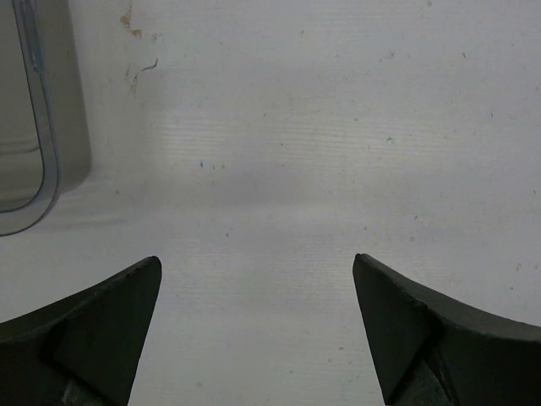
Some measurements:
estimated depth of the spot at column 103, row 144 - 10.9 inches
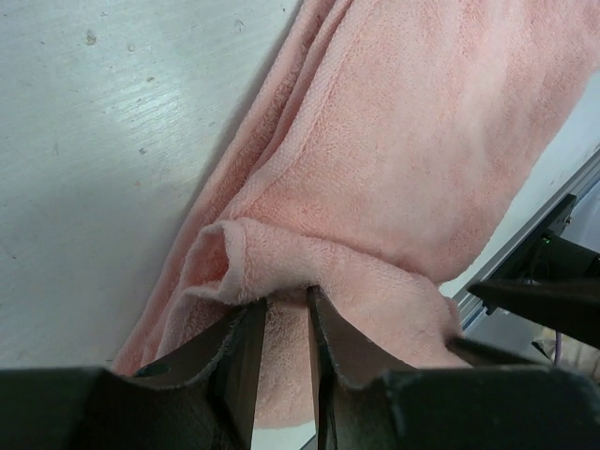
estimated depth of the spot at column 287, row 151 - 5.0 inches
